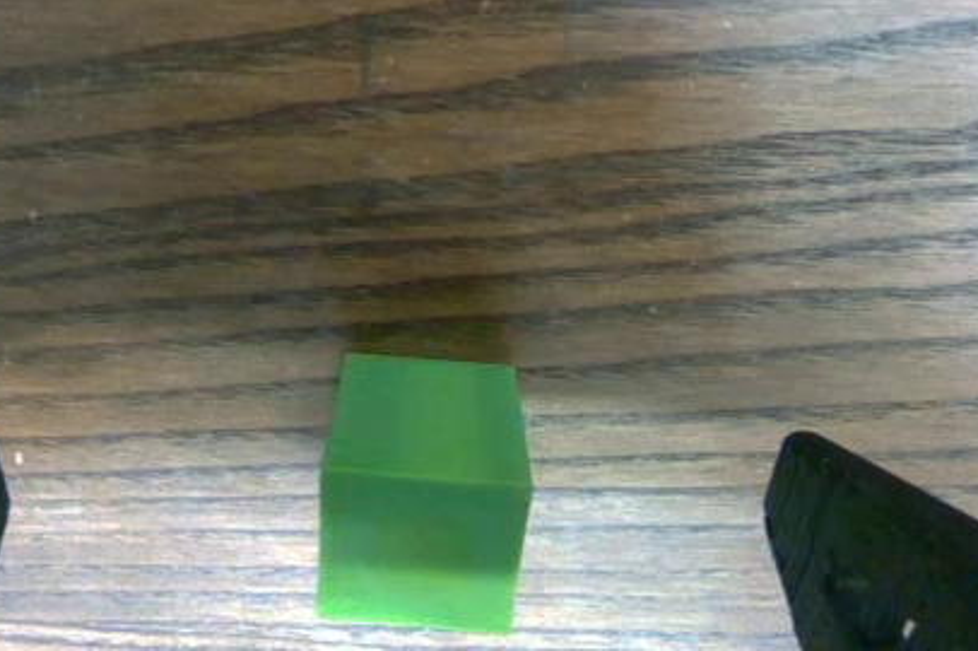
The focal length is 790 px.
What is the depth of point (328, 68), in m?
0.103
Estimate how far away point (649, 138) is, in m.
0.104
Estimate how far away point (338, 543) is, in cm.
9.9
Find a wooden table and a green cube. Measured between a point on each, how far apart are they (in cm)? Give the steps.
Wooden table: pixel (391, 73), depth ~ 10.2 cm
Green cube: pixel (427, 490), depth ~ 9.5 cm
Gap across the image ~ 5.2 cm
Depth gap = 10.2 - 9.5 = 0.7 cm
Distance = sqrt(gap across the image**2 + depth gap**2) = sqrt(5.2**2 + 0.7**2) = 5.2 cm
